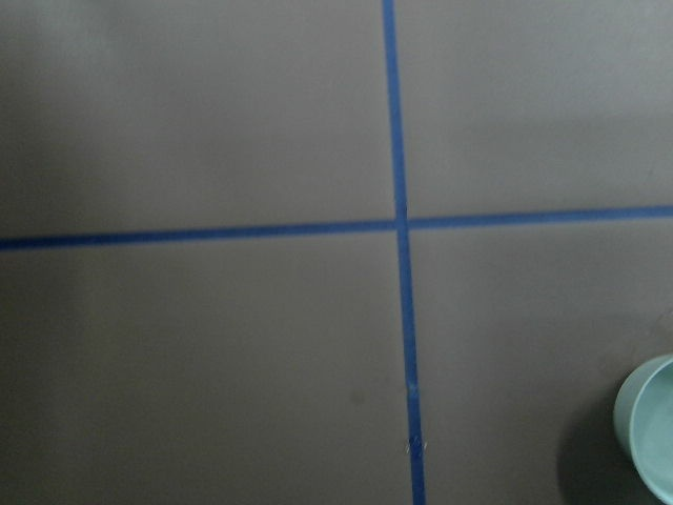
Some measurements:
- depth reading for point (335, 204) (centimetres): 39.5
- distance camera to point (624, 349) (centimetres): 38.4
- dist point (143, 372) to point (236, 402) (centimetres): 7.8
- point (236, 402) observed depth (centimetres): 38.7
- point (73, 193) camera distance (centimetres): 39.9
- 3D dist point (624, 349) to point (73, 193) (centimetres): 45.9
